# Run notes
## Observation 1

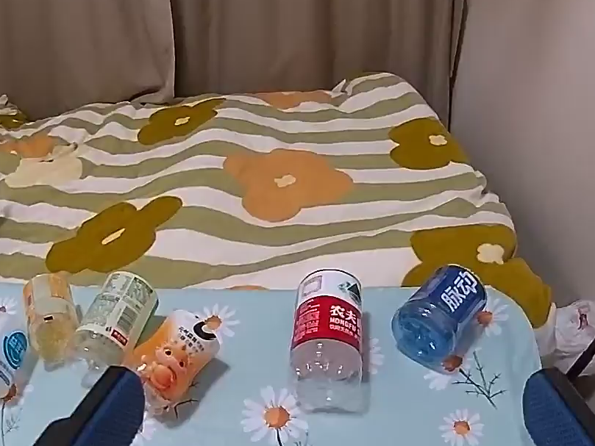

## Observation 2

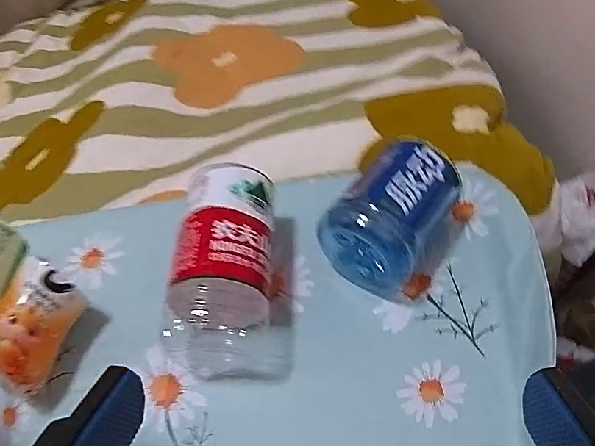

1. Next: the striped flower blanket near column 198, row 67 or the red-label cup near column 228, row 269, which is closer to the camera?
The red-label cup is the nearer one.
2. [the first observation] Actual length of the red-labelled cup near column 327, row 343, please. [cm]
Estimated 13.4 cm.
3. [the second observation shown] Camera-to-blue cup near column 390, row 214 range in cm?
The camera is 25.9 cm from the blue cup near column 390, row 214.
